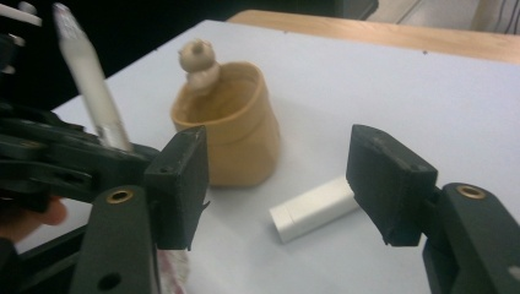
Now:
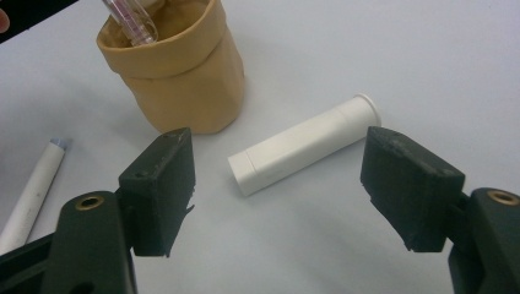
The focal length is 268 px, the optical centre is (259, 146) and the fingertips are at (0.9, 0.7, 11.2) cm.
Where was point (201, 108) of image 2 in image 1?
[247, 166]
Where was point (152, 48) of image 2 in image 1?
[218, 126]
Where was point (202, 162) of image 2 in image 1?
[244, 210]
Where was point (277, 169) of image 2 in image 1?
[312, 220]
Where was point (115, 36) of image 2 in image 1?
[186, 112]
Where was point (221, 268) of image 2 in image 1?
out of view
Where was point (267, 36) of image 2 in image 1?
[298, 98]
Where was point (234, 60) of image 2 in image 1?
[273, 125]
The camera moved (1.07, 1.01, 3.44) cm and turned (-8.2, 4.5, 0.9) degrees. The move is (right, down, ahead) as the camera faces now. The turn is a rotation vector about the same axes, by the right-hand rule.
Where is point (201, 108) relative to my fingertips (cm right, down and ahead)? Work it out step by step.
Match in image 1: (247, 166)
Lens distortion: small
With the camera's turn undone = (247, 166) rotated by (8.2, -4.5, -0.9) degrees = (226, 128)
Shift in x = 226 − 201 = 25 px
Pixels from centre = 226 − 259 = -33 px
Depth = (focal length × move right − pixels from centre × move ahead) / shift = (268 × 1.07 − (-33) × 3.44) / 25 = (286.76 − (-113.52)) / 25 = 400.28 / 25 = 16.0 cm
Right of the camera = (x − centre x) × depth / focal length = (201 − 259) × 16.0 / 268 = -3.5 cm
Down from the camera = (y − centre y) × depth / focal length = (108 − 146) × 16.0 / 268 = -2.3 cm
Offset = (right, down, depth) − fingertips = (-3.5, -2.3, 16.0) − (0.9, 0.7, 11.2) = (-4.4, -3.0, 4.8) cm
Would the fingertips close on that exact spot? no
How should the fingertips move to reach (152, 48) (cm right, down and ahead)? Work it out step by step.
Match in image 1: (218, 126)
Lens distortion: small
With the camera's turn undone = (218, 126) rotated by (8.2, -4.5, -0.9) degrees = (194, 87)
Shift in x = 194 − 152 = 42 px
Pixels from centre = 194 − 259 = -65 px
Depth = (focal length × move right − pixels from centre × move ahead) / shift = (268 × 1.07 − (-65) × 3.44) / 42 = (286.76 − (-223.6)) / 42 = 510.36 / 42 = 12.2 cm
Right of the camera = (x − centre x) × depth / focal length = (152 − 259) × 12.2 / 268 = -4.9 cm
Down from the camera = (y − centre y) × depth / focal length = (48 − 146) × 12.2 / 268 = -4.5 cm
Offset = (right, down, depth) − fingertips = (-4.9, -4.5, 12.2) − (0.9, 0.7, 11.2) = (-5.8, -5.2, 1.0) cm
Would the fingertips close on that exact spot? no
